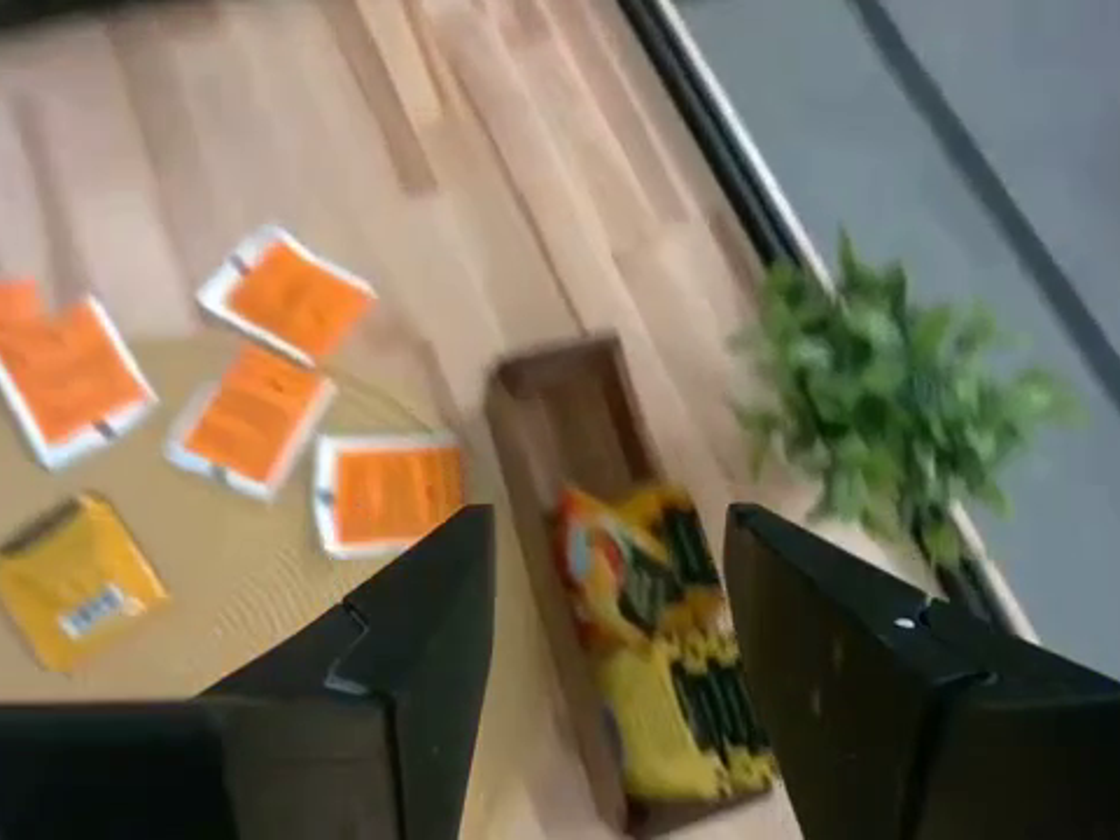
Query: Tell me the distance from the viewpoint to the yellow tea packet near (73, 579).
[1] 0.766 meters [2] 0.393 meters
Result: 2
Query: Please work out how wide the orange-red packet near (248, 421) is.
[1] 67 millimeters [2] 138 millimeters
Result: 1
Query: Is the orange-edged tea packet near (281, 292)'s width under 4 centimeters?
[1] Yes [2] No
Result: 2
